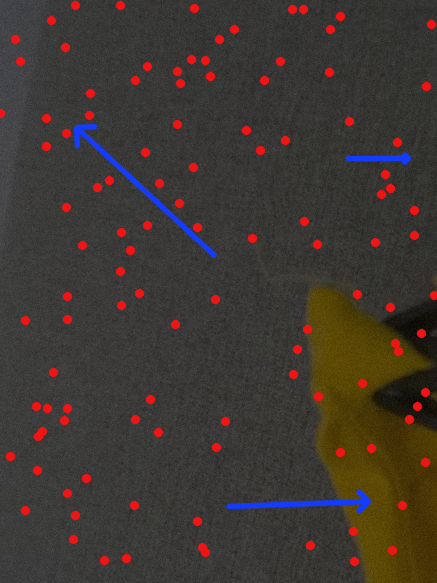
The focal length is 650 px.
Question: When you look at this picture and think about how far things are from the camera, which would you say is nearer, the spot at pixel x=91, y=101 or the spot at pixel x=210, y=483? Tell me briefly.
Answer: That's the spot at pixel x=210, y=483.

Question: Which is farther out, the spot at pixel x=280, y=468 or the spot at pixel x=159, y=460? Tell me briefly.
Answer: Probably the spot at pixel x=159, y=460.

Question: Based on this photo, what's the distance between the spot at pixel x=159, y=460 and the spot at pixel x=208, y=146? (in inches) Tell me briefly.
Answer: Close to 4.1 inches.

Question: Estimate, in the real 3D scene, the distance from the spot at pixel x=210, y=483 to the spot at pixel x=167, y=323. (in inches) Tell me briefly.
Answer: Around 2.2 inches.

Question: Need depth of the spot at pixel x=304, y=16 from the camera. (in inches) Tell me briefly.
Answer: I'd estimate 7.8 inches.

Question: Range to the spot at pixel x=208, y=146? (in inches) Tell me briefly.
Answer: The camera is 8.6 inches from the spot at pixel x=208, y=146.

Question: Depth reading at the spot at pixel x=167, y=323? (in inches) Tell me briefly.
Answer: Looks like 8.8 inches.

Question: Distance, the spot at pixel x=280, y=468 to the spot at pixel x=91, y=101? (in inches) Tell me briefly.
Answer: It comes to 6.6 inches.

